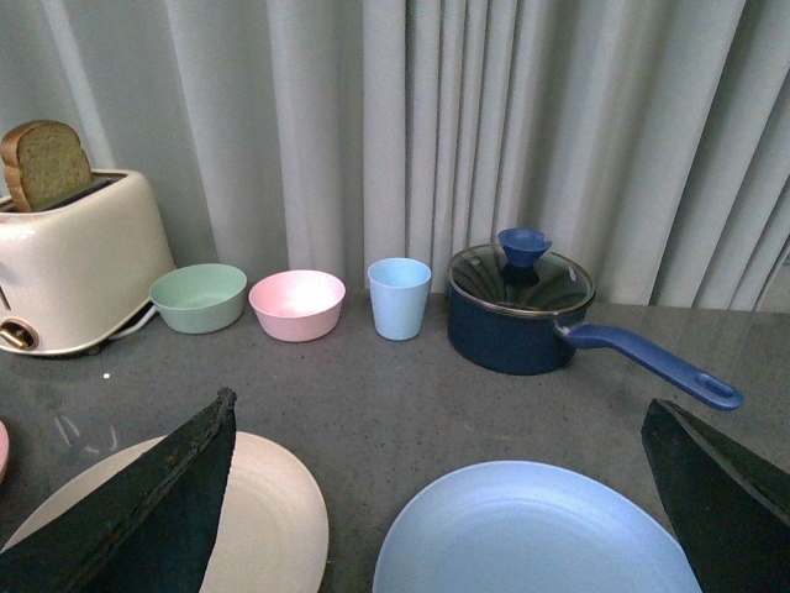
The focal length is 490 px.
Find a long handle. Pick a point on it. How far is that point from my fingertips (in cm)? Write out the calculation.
Where the fingertips would meet: pixel (434, 413), depth ≈ 10.0 cm
Long handle: pixel (681, 373), depth ≈ 41.9 cm
Ahead = object depth - fingertip depth = 41.9 - 10.0 = 31.9 cm
Right of the fingertips ≈ 23.8 cm
Down from the fingertips ≈ 3.9 cm
Straight-line distance = sqrt(ahead^2 + right^2 + down^2) = sqrt(31.9^2 + 23.8^2 + 3.9^2) = 40.0 cm
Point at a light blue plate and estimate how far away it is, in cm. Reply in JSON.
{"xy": [498, 525], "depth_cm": 37.7}
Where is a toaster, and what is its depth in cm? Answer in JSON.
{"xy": [83, 260], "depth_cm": 52.5}
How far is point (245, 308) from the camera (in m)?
0.655
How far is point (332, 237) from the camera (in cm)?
66.4
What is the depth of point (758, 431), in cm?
47.7
